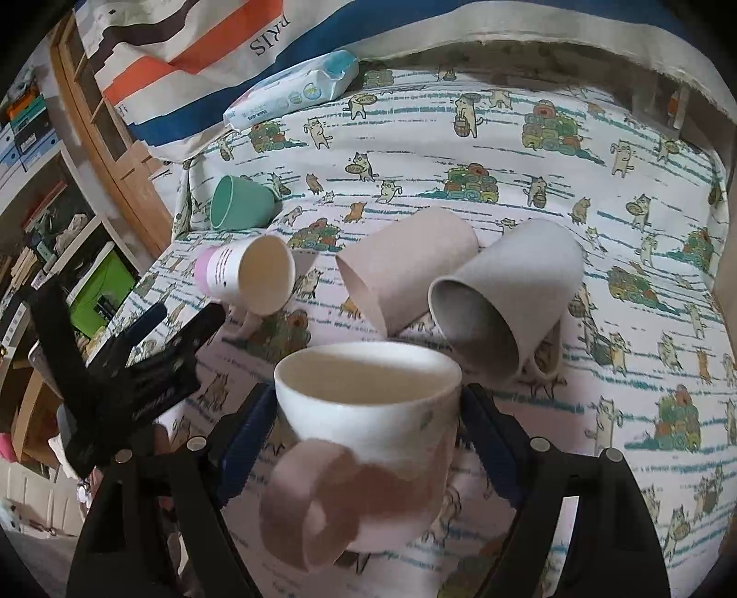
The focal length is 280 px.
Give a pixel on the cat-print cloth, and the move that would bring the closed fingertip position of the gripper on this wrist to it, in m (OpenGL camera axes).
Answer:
[599,322], offset (0.212, 0.025, -0.068)

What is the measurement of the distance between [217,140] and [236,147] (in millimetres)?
57

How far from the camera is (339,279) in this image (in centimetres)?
29.8

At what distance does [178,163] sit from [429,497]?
0.656 m

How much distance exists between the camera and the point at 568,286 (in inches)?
6.59

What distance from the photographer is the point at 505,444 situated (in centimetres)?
7.4

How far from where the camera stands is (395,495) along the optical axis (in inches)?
3.62

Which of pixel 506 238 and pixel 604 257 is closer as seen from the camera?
pixel 506 238

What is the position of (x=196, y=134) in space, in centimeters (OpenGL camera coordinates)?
(-31.6, 32.4, -37.2)

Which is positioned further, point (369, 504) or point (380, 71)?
point (380, 71)

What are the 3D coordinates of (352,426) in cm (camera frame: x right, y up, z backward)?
(-0.5, -3.7, -8.4)

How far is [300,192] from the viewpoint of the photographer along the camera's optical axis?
43.8 centimetres

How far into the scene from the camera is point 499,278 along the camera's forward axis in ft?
0.503

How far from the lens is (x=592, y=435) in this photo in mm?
143

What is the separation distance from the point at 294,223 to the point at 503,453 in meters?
0.392

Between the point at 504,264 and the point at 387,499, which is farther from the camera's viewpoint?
the point at 504,264

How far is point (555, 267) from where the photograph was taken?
0.530ft

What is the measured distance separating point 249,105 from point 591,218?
50.8cm
